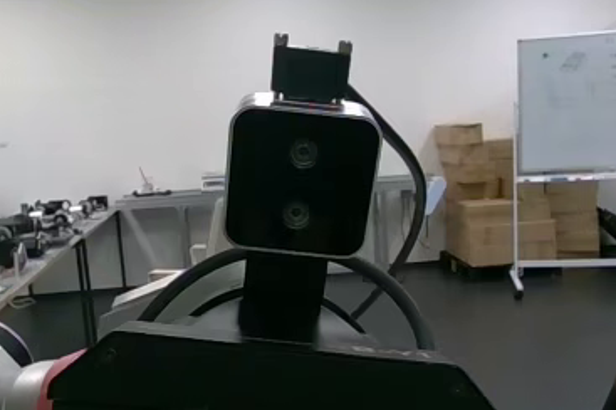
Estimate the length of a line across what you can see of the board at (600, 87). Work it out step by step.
True span ~ 88.4 cm
Endpoints: (599, 34), (603, 170)
Apparent span = sqrt((603 - 599)**2 + (170 - 34)**2) = 136 px
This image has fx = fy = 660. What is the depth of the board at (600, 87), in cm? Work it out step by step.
Distance from the camera = focal length * true span / apparent span = 660 * 88.4 / 136 = 429.0 cm
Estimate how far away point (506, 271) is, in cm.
486.0
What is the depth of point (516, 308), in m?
4.124
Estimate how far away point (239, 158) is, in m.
0.181
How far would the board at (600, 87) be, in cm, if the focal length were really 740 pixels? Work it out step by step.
Distance from the camera = focal length * true span / apparent span = 740 * 88.4 / 136 = 481.0 cm
